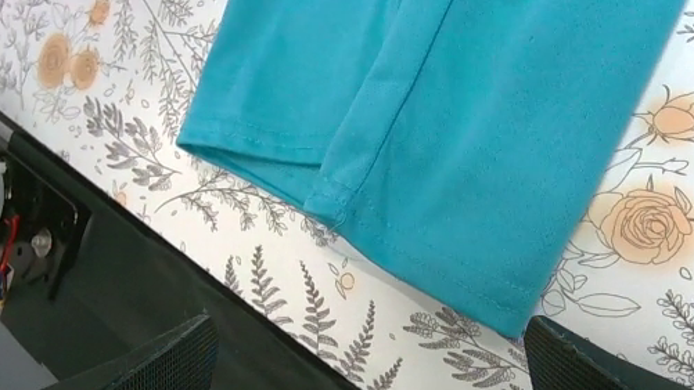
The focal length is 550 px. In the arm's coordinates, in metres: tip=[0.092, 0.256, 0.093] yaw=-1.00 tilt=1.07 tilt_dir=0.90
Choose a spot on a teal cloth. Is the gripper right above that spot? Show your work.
Teal cloth: pixel (427, 82)
Spot straight below the gripper: (474, 326)
Offset right in the image: about -0.013 m
Offset up in the image: about 0.099 m
Image right, in the arm's axes = (cos(yaw), sin(yaw)) = (cos(-1.00), sin(-1.00)) = (0.540, -0.841)
Image up, in the arm's axes = (-sin(yaw), cos(yaw)) = (0.841, 0.540)
Move = offset right * image right + offset up * image up = -0.013 * (0.540, -0.841) + 0.099 * (0.841, 0.540) = (0.076, 0.064) m
New position = tip + move = (0.092, 0.256) + (0.076, 0.064) = (0.168, 0.320) m
Length of the move = sqrt(0.076^2 + 0.064^2) = 0.099 m
Lined up (within 0.02 m)? 0.099 >= 0.02, so no
